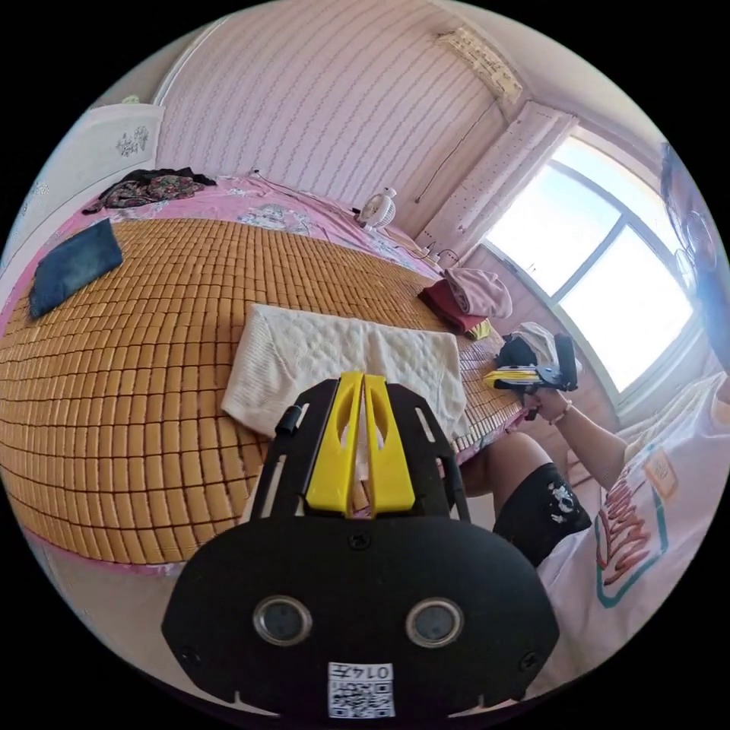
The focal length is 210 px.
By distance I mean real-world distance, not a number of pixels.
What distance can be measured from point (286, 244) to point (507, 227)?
2206 millimetres

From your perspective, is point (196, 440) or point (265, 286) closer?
point (196, 440)

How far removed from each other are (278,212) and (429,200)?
1818 mm

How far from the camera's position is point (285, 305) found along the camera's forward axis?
437 millimetres

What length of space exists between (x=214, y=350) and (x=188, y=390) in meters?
0.081

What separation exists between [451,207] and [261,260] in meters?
2.270

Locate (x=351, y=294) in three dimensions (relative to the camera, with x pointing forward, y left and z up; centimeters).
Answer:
(61.4, 4.5, 23.7)

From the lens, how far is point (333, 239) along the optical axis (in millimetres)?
840

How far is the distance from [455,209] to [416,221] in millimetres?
462

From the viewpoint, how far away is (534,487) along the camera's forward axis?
369 millimetres

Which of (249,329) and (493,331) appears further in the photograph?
(493,331)

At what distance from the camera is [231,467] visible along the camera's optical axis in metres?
0.219

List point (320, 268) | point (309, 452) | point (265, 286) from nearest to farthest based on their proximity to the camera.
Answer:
point (309, 452)
point (265, 286)
point (320, 268)

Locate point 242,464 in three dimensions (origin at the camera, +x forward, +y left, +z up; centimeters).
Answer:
(22.8, 15.6, -11.2)

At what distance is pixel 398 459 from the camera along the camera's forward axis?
74 millimetres

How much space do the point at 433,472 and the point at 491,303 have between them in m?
0.992

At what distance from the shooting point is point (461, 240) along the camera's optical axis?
1.718 metres

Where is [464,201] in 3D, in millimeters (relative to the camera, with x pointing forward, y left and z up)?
(1657, -1009, 1781)

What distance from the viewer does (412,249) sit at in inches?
57.82

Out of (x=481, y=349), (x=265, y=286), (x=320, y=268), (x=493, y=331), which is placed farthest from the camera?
(x=493, y=331)

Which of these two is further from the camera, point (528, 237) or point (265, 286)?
point (528, 237)

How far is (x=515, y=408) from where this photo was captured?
0.745m

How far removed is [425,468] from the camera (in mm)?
71
